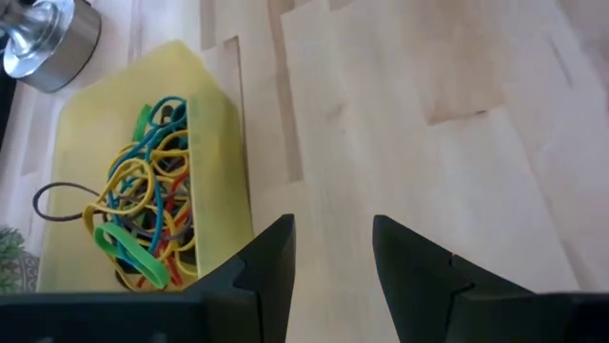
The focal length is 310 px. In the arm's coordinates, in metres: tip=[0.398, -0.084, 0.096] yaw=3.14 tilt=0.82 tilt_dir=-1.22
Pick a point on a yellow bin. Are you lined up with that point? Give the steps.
Yellow bin: at (98, 118)
Where the gripper would land if it went straight down: (374, 259)
Error right in the picture ~ -0.207 m
Error up in the picture ~ 0.118 m
Picture right, in the arm's axes = (cos(yaw), sin(yaw)) = (cos(3.14), sin(3.14)) = (-1.000, 0.002)
Picture up, in the arm's axes = (-sin(yaw), cos(yaw)) = (-0.002, -1.000)
Move = error right * picture right + error up * picture up = -0.207 * (-1.000, 0.002) + 0.118 * (-0.002, -1.000) = (0.207, -0.118) m
New position = tip + move = (0.398, -0.084) + (0.207, -0.118) = (0.605, -0.202) m
Distance to move = sqrt(0.207**2 + (-0.118)**2) = 0.238 m
Lined up (within 0.02 m)? 0.238 >= 0.02, so no
